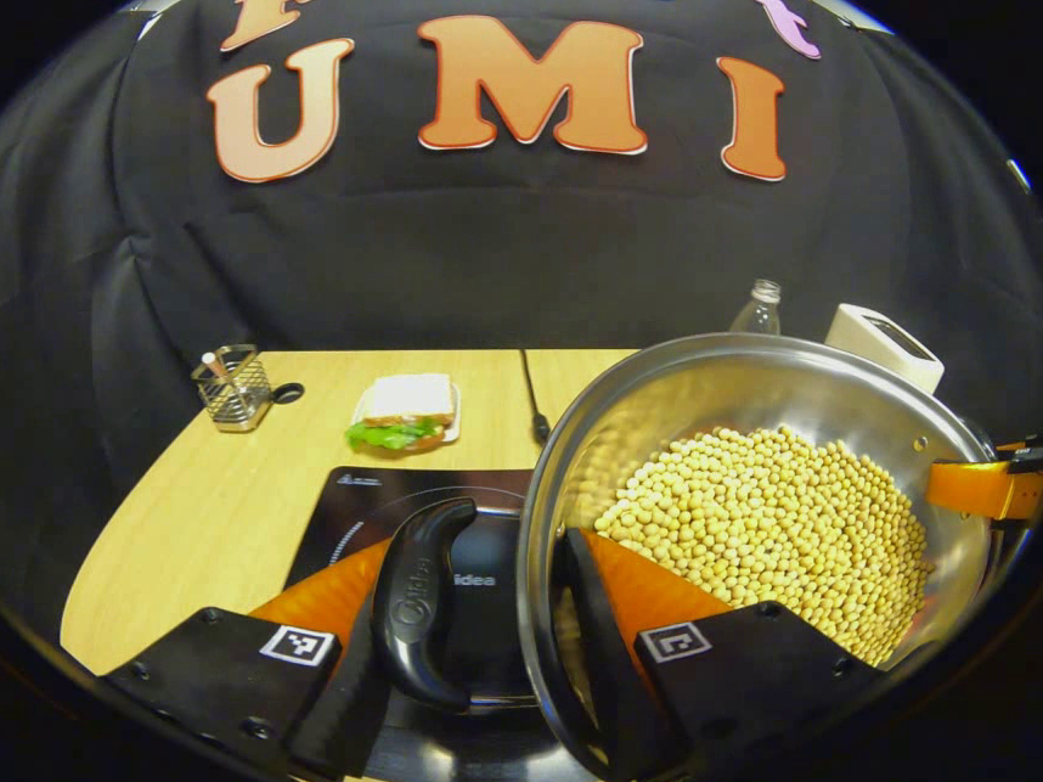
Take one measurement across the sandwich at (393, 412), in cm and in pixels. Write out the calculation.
Actual size: about 11.1 cm
Edges: (360, 412), (455, 412)
Apparent size = 455 - 360 = 95 px
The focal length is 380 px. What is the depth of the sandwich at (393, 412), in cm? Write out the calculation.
Distance = focal length * actual size / apparent size = 380 * 11.1 / 95 = 44.4 cm
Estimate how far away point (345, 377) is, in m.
0.583
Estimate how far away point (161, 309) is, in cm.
59.7
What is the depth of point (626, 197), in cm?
50.7
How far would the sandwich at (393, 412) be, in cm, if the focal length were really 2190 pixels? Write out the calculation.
Distance = focal length * actual size / apparent size = 2190 * 11.1 / 95 = 255.9 cm
